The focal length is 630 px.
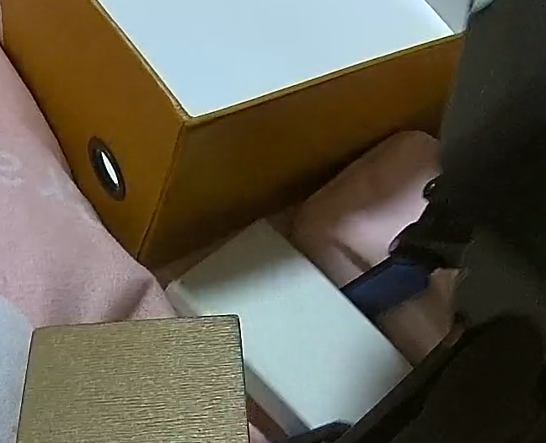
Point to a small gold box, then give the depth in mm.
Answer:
(131,427), 127 mm

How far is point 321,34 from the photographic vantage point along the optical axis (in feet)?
1.103

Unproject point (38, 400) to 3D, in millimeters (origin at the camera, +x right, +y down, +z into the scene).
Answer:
(-52, 40, 130)

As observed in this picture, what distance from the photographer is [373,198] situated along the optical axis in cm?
25.0

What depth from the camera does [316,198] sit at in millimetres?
252

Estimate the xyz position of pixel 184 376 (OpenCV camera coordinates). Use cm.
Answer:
(-2.0, 3.5, 13.7)

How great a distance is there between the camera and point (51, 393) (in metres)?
0.132

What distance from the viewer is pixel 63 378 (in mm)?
135

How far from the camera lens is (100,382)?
0.442 feet

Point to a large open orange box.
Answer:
[51,5]

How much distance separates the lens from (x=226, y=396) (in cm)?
13.5

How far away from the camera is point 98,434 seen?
12.5 centimetres
